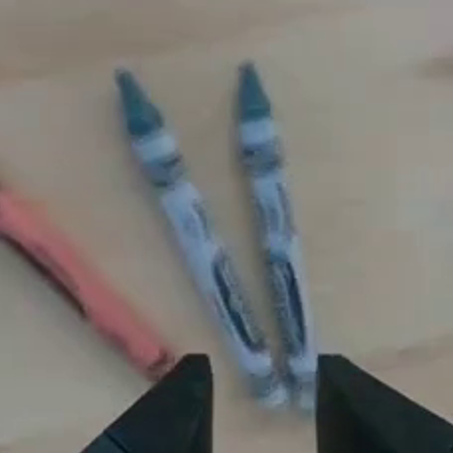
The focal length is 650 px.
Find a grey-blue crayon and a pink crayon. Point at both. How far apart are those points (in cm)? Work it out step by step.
Grey-blue crayon: at (155, 148), depth ~ 14.6 cm
Pink crayon: at (0, 209), depth ~ 14.8 cm
Difference across the image ~ 3.8 cm
Depth difference = 14.8 - 14.6 = 0.2 cm
Straight-line distance = sqrt(difference across the image**2 + depth difference**2) = sqrt(3.8**2 + 0.2**2) = 3.8 cm
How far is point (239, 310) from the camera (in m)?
0.164
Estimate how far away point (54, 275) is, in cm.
15.6
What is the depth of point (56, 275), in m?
0.156
